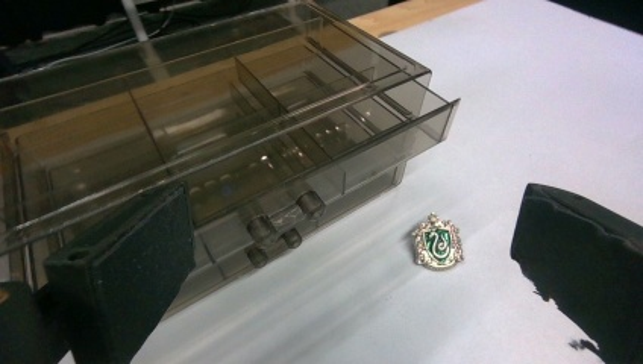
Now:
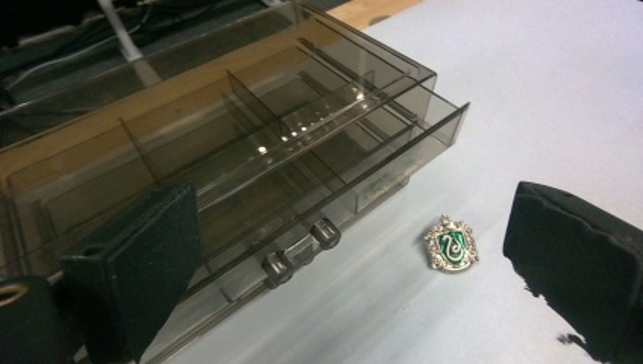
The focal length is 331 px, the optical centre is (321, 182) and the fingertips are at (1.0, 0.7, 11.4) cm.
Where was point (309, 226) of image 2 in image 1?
[295, 196]
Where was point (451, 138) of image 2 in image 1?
[441, 134]
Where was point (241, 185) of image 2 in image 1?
[231, 153]
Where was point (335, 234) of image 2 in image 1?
[320, 205]
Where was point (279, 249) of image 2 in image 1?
[265, 214]
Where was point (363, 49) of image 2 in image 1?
[362, 45]
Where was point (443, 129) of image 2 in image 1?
[431, 123]
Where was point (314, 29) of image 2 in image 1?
[321, 27]
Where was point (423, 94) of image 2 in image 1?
[418, 90]
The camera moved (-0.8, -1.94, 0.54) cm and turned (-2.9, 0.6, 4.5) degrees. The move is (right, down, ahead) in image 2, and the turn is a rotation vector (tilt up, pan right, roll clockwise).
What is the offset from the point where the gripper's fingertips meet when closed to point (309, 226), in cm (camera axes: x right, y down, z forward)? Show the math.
Same point in image 1: (295, 196)
Lens distortion: small
With the camera's turn undone = (295, 196) rotated by (2.9, -0.6, -4.5) degrees = (292, 181)
Disparity in y = 181 − 226 = -45 px
Pixels from centre = 181 − 182 = -1 px
Depth = (focal length × move down − pixels from centre × move ahead) / disparity = (331 × (-1.94) − (-1) × 0.54) / (-45) = (-642.14 − (-0.54)) / (-45) = -641.6 / (-45) = 14.3 cm
Right of the camera = (x − centre x) × depth / focal length = (309 − 321) × 14.3 / 331 = -0.5 cm
Down from the camera = (y − centre y) × depth / focal length = (226 − 182) × 14.3 / 331 = 1.9 cm
From the fingertips = (right, down, depth) − fingertips = (-0.5, 1.9, 14.3) − (1.0, 0.7, 11.4) = (-1.5, 1.2, 2.9) cm
Between the fingers? no
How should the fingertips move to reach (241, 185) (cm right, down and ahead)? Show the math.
Same point in image 1: (231, 153)
Lens distortion: small
With the camera's turn undone = (231, 153) rotated by (2.9, -0.6, -4.5) degrees = (224, 143)
Disparity in y = 143 − 185 = -42 px
Pixels from centre = 143 − 182 = -39 px
Depth = (focal length × move down − pixels from centre × move ahead) / disparity = (331 × (-1.94) − (-39) × 0.54) / (-42) = (-642.14 − (-21.06)) / (-42) = -621.08 / (-42) = 14.8 cm
Right of the camera = (x − centre x) × depth / focal length = (241 − 321) × 14.8 / 331 = -3.6 cm
Down from the camera = (y − centre y) × depth / focal length = (185 − 182) × 14.8 / 331 = 0.1 cm
From the fingertips = (right, down, depth) − fingertips = (-3.6, 0.1, 14.8) − (1.0, 0.7, 11.4) = (-4.6, -0.6, 3.4) cm
Between the fingers? no
